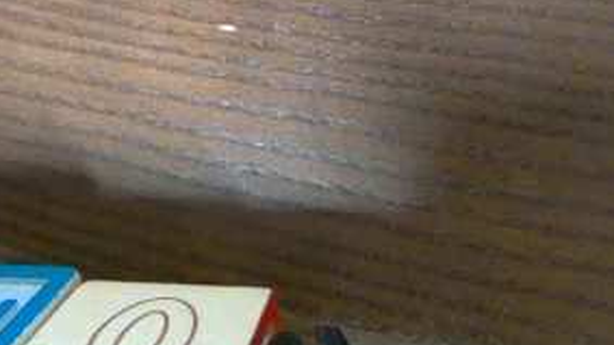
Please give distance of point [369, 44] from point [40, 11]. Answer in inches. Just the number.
2.7
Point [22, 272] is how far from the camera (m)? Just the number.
0.112
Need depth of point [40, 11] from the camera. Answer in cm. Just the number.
14.1
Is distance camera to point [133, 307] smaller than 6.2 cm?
no
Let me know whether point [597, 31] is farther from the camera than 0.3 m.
no
